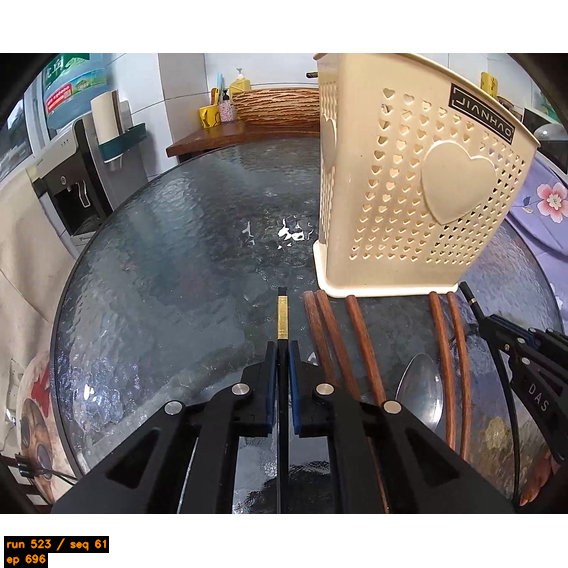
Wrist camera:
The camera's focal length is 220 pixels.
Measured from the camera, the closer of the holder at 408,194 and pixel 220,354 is the holder at 408,194.
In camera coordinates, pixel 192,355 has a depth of 13.2 cm.
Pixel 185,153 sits 55.8 cm from the camera.
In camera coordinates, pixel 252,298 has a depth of 15.9 cm.
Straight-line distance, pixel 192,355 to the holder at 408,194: 15.8 cm.
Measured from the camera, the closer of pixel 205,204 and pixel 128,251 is pixel 128,251.
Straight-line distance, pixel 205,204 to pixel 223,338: 18.6 cm.
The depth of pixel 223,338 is 14.0 cm.
